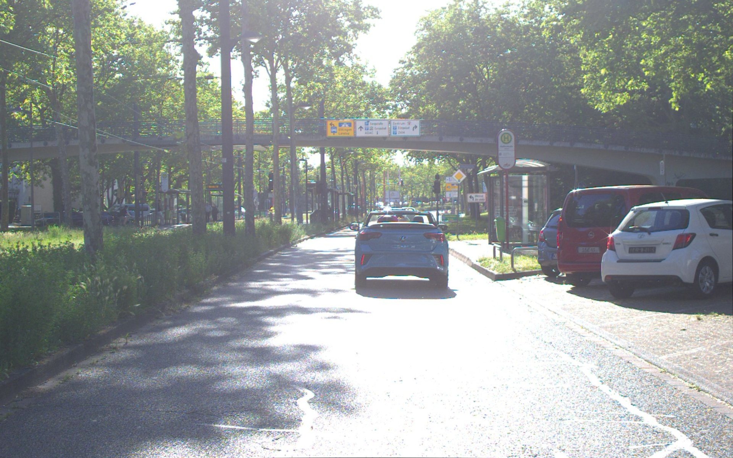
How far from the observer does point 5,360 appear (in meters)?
10.8

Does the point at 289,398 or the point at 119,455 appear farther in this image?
the point at 289,398

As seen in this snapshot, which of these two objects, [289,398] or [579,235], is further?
[579,235]

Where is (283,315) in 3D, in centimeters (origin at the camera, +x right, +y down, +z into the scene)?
(-114, 127, 1846)

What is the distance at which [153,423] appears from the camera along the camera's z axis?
30.3 feet

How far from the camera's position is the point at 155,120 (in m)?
77.7

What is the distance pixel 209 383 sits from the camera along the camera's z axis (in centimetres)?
1136

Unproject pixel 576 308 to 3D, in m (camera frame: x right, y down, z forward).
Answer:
(3.16, 1.25, 19.43)

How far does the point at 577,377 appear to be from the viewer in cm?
1201

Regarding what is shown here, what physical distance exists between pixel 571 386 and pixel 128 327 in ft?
18.8

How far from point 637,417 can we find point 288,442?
9.09 ft

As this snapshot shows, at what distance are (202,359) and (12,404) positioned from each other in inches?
132

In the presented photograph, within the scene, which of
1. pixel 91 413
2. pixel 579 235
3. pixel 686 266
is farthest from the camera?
pixel 579 235

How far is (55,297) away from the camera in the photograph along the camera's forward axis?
11649 millimetres

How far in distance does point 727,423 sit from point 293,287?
15.5 meters

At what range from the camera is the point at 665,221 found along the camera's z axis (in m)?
19.9

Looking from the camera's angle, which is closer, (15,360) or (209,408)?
(209,408)

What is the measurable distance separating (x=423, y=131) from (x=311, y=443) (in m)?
69.9

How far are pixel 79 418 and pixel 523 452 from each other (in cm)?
324

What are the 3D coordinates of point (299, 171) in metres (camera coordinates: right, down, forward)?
(-3.33, -2.73, 67.91)

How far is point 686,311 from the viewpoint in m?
18.2

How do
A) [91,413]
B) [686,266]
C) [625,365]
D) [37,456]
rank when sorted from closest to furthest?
[37,456] → [91,413] → [625,365] → [686,266]

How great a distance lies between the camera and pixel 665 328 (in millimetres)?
16082
